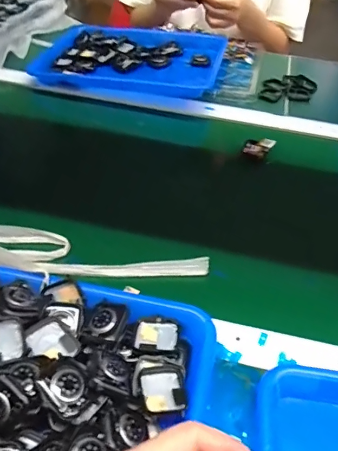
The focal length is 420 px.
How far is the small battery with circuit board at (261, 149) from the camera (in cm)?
65.1
